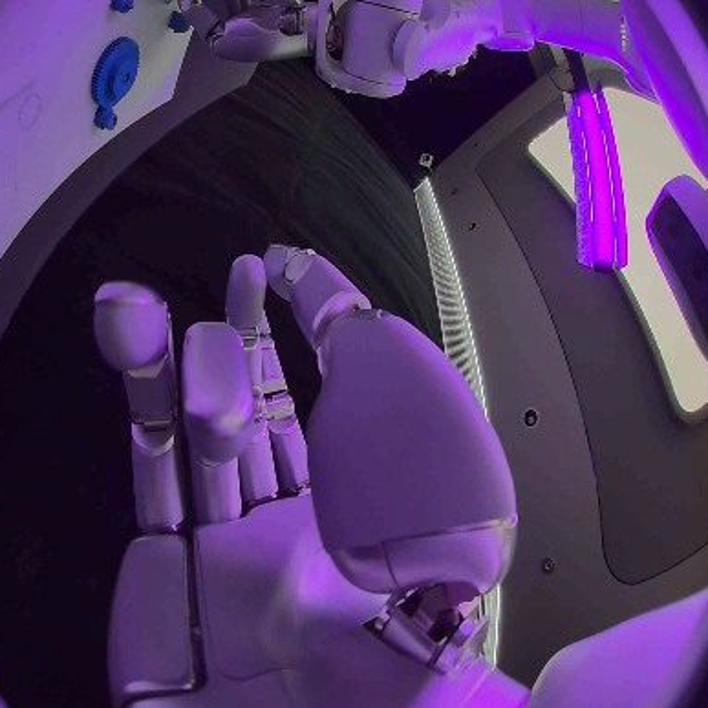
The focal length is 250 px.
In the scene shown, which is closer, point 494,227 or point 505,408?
point 505,408

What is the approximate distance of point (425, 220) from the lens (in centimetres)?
238.9

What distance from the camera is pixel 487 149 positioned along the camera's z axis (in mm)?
1973

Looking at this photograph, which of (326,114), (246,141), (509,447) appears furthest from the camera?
(326,114)

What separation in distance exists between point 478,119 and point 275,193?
2.544 m

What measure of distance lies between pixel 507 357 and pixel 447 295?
66.0 cm

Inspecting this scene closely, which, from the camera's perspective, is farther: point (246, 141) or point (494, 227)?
point (494, 227)

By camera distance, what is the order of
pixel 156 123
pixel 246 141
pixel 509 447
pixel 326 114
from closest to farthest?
pixel 156 123 → pixel 246 141 → pixel 509 447 → pixel 326 114

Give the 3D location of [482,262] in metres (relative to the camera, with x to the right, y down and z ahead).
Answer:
(0.985, -0.545, 1.718)

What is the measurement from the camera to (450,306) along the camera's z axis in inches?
71.09

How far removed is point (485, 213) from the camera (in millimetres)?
1815

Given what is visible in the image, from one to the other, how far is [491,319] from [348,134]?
65.44 inches

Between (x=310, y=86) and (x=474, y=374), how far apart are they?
7.429ft

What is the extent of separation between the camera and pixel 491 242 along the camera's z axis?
1.698 m

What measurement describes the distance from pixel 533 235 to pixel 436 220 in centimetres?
104.0

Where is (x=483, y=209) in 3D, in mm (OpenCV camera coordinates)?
(1131, -966, 1838)

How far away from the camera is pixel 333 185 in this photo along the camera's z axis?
4.363 feet

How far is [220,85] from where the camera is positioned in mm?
357

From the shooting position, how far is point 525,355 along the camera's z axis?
4.197 ft

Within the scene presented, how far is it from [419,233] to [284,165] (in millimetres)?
1514

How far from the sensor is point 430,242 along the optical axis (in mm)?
2212

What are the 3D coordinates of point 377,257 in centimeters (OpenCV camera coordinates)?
(14.7, -45.9, 142.7)

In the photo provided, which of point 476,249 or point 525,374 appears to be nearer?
point 525,374
